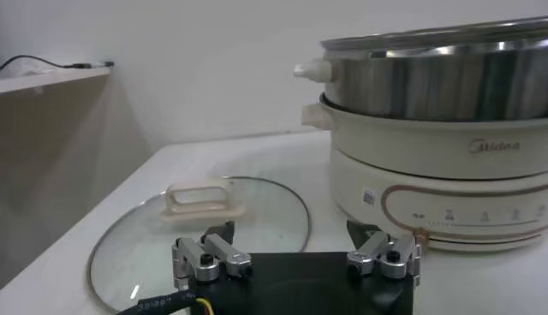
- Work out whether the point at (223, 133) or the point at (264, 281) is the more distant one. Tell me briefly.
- My answer is the point at (223, 133).
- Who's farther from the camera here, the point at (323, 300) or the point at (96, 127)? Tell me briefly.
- the point at (96, 127)
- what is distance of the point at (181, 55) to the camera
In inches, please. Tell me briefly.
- The depth is 26.5 inches.
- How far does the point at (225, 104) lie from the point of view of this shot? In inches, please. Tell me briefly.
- Roughly 28.1 inches from the viewpoint.
